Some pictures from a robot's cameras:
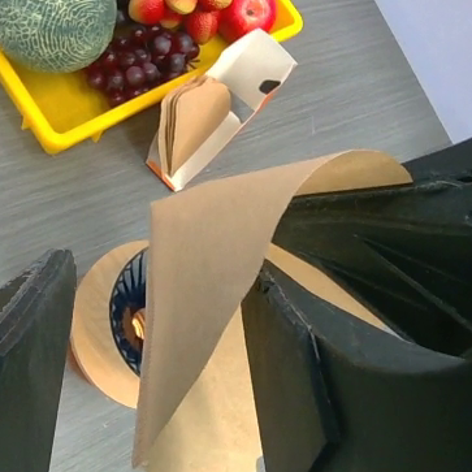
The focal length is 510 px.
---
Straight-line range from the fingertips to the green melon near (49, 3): 34.0 centimeters.
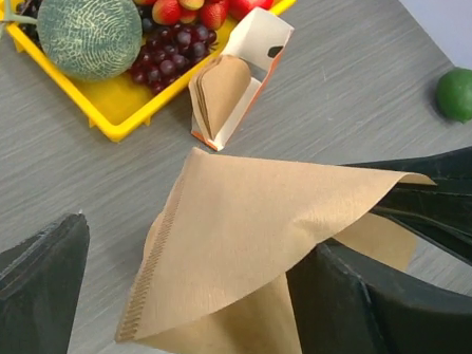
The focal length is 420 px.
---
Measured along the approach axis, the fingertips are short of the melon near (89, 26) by 32.1 centimeters.
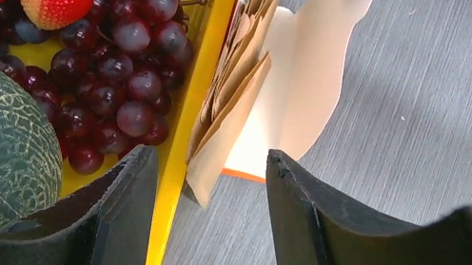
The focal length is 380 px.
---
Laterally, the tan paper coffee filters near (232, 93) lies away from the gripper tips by 1.0 centimeters to the right.
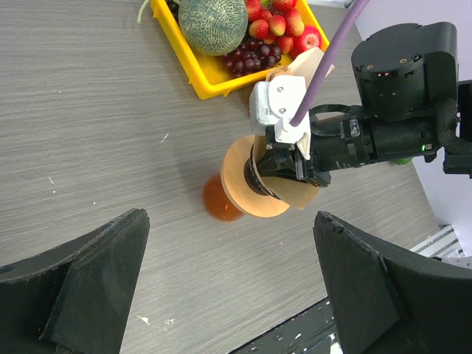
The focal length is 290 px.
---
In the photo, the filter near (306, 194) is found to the right of the gripper.
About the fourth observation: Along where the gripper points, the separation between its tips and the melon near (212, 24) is 40.5 centimeters.
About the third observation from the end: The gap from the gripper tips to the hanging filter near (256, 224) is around 2.9 centimeters.
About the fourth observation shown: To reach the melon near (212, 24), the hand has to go left.
